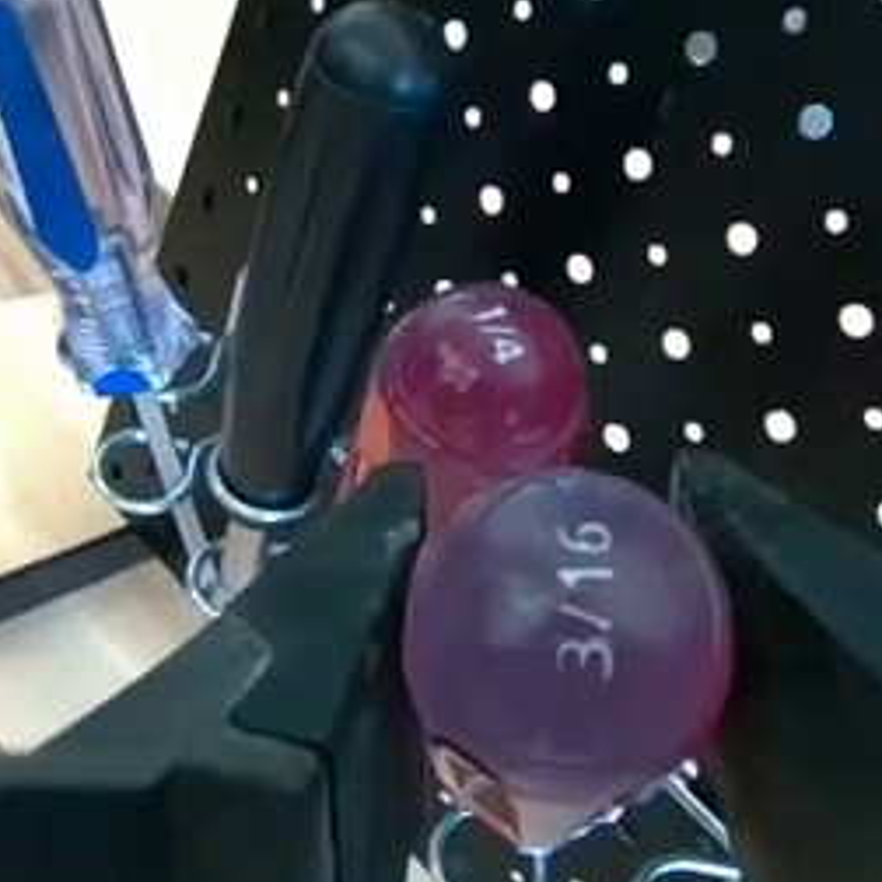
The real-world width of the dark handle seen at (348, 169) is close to twenty-six millimetres.
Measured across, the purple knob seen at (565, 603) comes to twenty-four millimetres.
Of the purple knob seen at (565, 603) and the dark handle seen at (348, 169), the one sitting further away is the dark handle.
